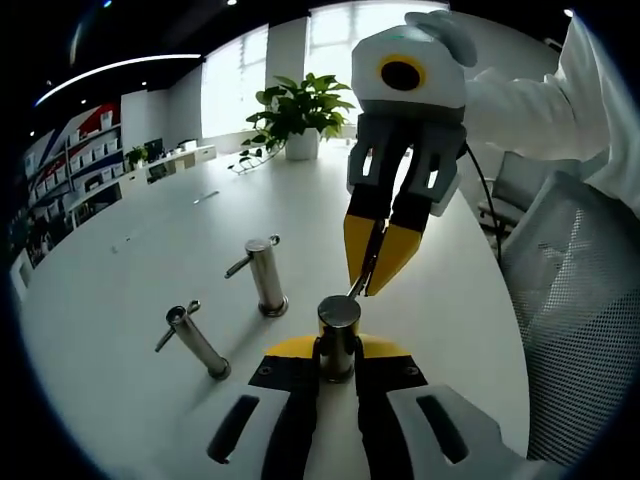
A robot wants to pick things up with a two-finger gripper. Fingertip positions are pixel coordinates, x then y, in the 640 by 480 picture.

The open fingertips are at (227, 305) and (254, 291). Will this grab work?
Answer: No

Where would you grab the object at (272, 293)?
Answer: [[222, 318], [281, 260]]

